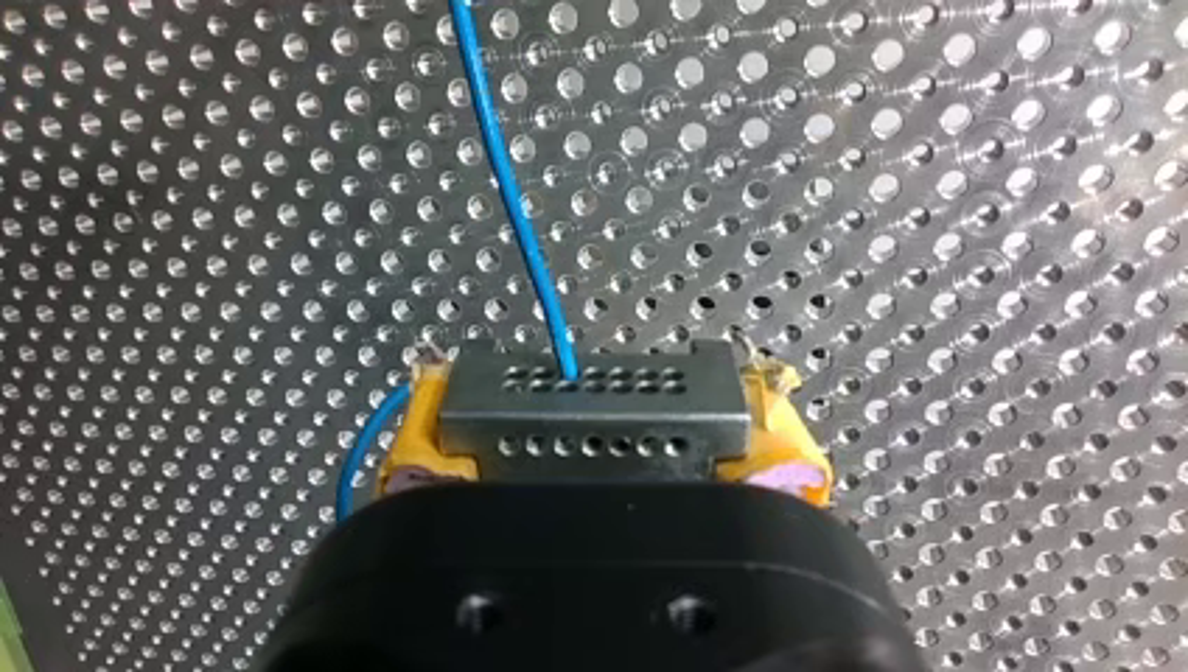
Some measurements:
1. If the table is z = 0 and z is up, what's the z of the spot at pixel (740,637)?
22 centimetres.
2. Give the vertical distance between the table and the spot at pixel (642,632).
22 centimetres.
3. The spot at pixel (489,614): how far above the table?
22 centimetres.
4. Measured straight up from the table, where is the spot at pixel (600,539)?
21 centimetres.
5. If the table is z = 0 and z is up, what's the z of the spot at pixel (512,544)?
22 centimetres.
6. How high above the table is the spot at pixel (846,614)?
22 centimetres.
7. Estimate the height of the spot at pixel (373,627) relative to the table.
23 centimetres.
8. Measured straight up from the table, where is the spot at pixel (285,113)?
0 centimetres.
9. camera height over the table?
28 centimetres.
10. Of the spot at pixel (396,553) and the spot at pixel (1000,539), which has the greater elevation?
The spot at pixel (396,553).
